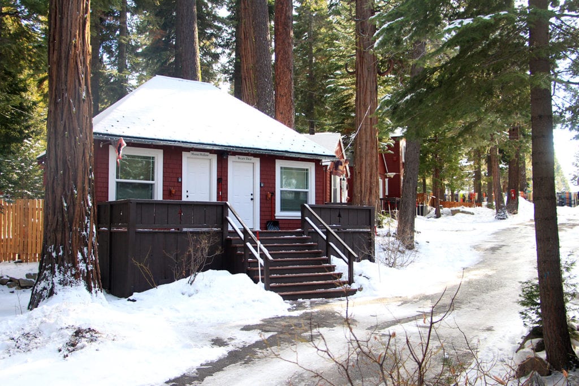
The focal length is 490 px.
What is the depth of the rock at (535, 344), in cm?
628.7
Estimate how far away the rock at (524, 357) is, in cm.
607.4
